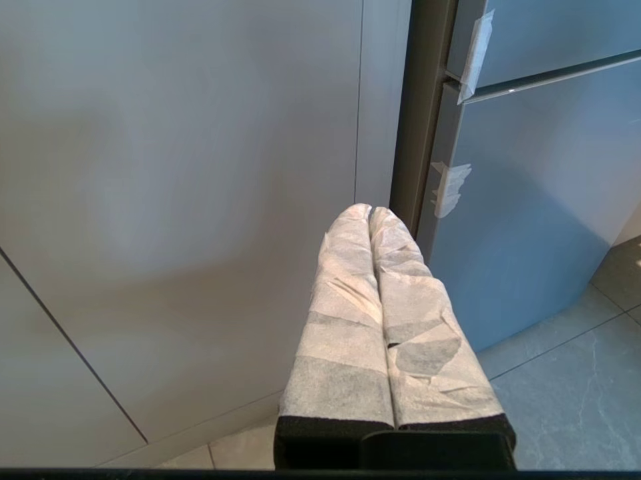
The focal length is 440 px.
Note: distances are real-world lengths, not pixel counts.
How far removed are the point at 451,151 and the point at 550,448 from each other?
79.9 centimetres

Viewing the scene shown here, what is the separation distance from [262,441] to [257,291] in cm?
47.0

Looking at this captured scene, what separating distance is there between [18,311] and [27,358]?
98 mm

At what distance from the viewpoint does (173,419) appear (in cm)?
88.9

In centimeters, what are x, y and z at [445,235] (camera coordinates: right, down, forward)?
(20.0, -0.8, 71.2)

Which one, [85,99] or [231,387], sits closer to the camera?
[85,99]

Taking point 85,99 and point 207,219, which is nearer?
point 85,99

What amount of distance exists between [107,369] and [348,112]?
54.6cm

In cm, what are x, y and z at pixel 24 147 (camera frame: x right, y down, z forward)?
(-29.4, -9.2, 44.0)

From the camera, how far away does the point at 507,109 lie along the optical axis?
1.907ft

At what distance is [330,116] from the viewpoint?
56.9 cm

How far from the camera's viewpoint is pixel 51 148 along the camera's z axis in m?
0.450

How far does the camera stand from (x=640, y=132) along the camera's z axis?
776 millimetres

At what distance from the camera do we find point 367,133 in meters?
0.616

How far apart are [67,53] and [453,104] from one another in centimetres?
43.1

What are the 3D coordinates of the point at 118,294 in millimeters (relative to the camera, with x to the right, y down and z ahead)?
(-282, 75, 613)

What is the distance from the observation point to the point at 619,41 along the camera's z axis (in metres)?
0.598

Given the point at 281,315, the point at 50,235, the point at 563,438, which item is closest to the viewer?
the point at 50,235

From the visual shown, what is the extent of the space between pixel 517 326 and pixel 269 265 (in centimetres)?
76.5

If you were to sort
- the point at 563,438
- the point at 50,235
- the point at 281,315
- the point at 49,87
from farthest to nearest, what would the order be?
the point at 563,438 > the point at 281,315 > the point at 50,235 > the point at 49,87

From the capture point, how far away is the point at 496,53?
1.690 feet

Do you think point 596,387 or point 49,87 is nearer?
point 49,87

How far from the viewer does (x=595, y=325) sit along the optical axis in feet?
4.009
